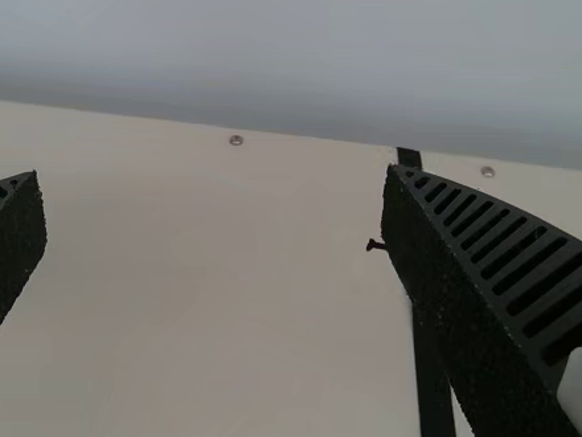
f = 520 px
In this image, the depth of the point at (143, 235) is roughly 44.4 cm.
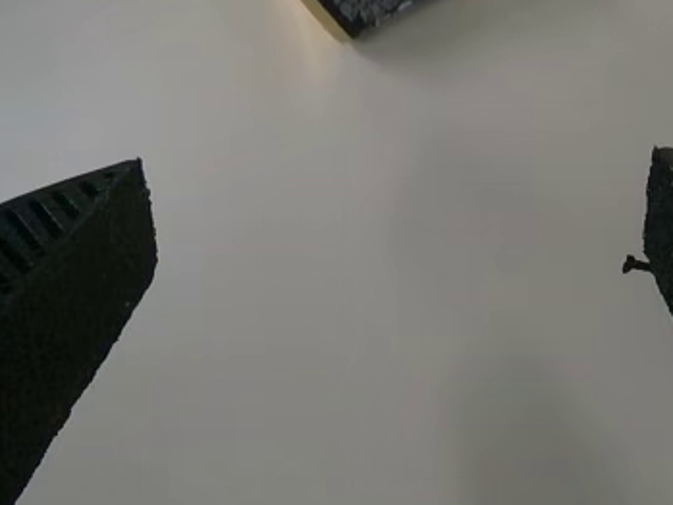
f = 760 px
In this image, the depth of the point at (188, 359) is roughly 23.1 cm.
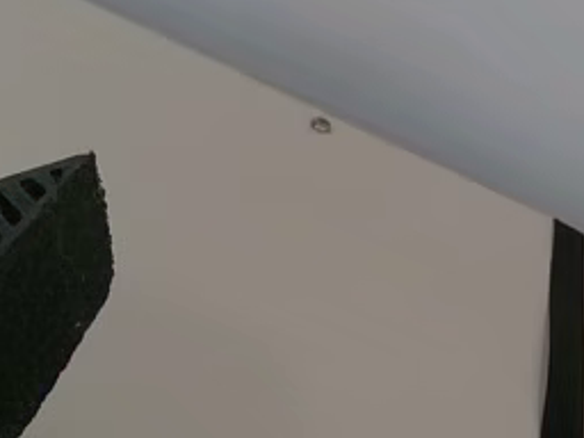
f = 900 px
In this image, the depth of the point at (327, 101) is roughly 63.8 cm.
